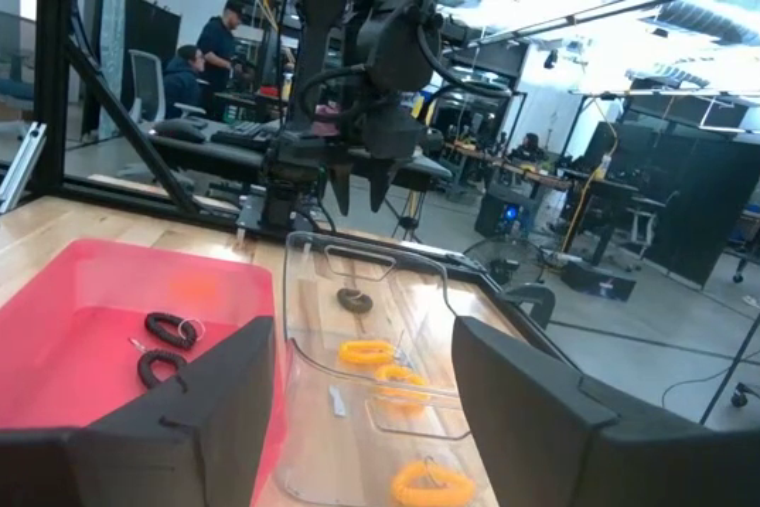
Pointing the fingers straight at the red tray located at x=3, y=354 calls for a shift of 22.6 cm left and 11.1 cm down.
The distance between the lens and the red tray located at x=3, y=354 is 30.2 cm.
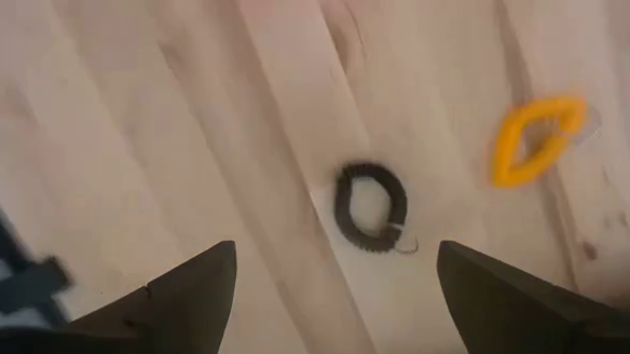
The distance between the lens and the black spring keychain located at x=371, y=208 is 22.3 cm.
